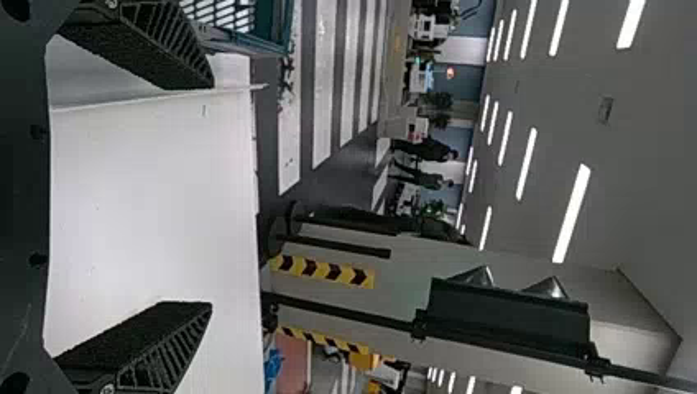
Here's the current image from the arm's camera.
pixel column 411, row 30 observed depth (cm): 834.3
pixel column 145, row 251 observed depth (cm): 45.9
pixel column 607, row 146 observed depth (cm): 340.8
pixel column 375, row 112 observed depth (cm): 618.1
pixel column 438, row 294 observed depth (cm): 175.8
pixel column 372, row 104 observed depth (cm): 573.2
